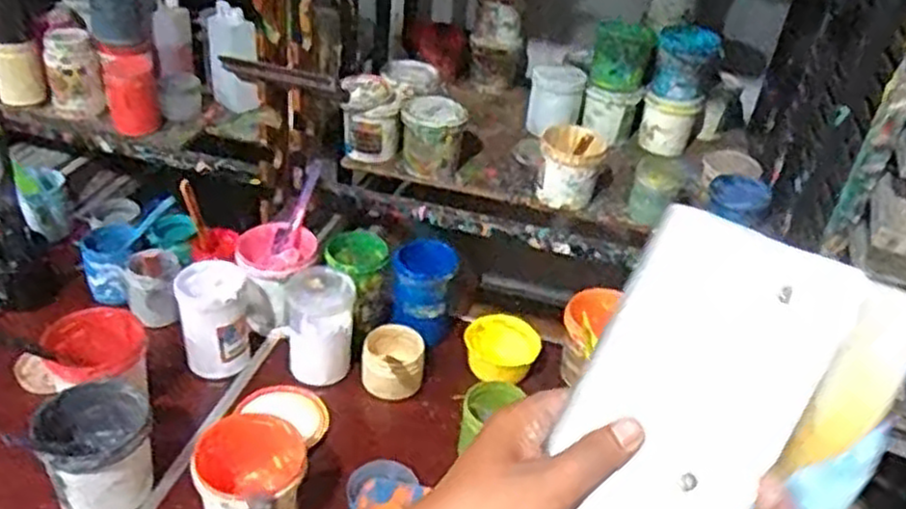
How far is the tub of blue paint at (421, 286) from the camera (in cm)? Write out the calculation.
Edge pixels: (444, 241), (427, 346)
Physical size ≈ 16.9 cm
Apparent size = √((444 - 427)² + (346 - 241)²) = 106 px
Focal length ≈ 770 px
Depth = focal length × physical size / apparent size = 770 × 16.9 / 106 = 122.8 cm
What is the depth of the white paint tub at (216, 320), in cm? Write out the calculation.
Edge pixels: (208, 260), (216, 380)
Physical size ≈ 17.8 cm
Apparent size = √((216 - 208)² + (380 - 260)²) = 120 px
Depth = focal length × physical size / apparent size = 770 × 17.8 / 120 = 114.2 cm
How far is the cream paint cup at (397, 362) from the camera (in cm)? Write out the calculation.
Edge pixels: (392, 323), (392, 401)
Physical size ≈ 11.7 cm
Apparent size = 401 - 323 = 78 px
Depth = focal length × physical size / apparent size = 770 × 11.7 / 78 = 115.5 cm
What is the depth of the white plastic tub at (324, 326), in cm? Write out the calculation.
Edge pixels: (320, 265), (320, 387)
Physical size ≈ 18.1 cm
Apparent size = 387 - 265 = 122 px
Depth = focal length × physical size / apparent size = 770 × 18.1 / 122 = 114.2 cm
